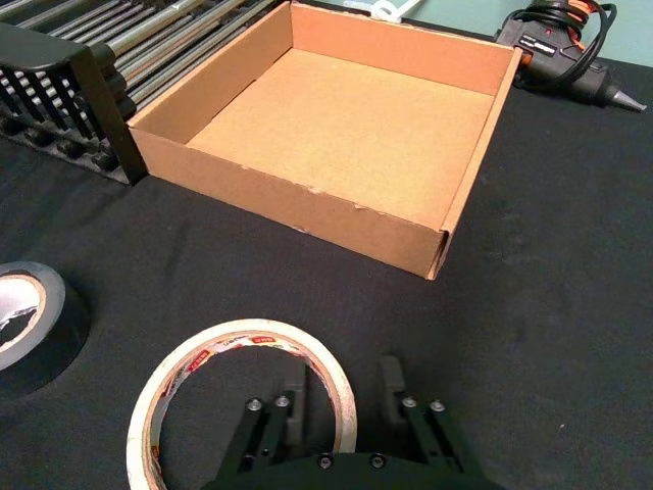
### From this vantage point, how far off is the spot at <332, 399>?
approx. 17.5 centimetres

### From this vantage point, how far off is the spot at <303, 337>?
approx. 18.8 centimetres

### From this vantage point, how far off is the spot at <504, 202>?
approx. 24.9 centimetres

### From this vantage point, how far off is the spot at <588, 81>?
approx. 30.2 centimetres

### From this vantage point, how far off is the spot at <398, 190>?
approx. 25.5 centimetres

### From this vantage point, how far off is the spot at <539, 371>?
approx. 18.3 centimetres

